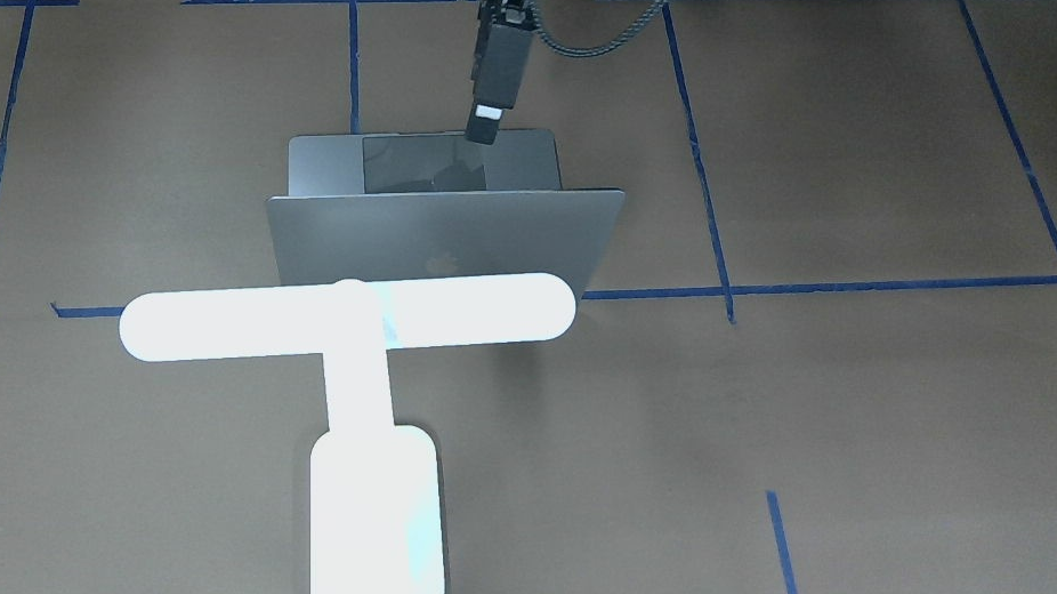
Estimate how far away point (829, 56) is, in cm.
100.1
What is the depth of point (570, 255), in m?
0.740
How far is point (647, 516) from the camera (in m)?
0.758
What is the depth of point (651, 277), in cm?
86.0
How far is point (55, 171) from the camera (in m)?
0.881
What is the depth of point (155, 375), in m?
0.797
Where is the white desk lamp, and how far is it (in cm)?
(376, 537), 42.4 cm
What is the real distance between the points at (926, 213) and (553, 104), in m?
0.448
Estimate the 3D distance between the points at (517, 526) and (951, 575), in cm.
41.6
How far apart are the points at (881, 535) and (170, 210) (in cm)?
79.4
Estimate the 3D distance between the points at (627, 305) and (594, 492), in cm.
19.7
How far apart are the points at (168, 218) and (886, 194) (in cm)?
82.4
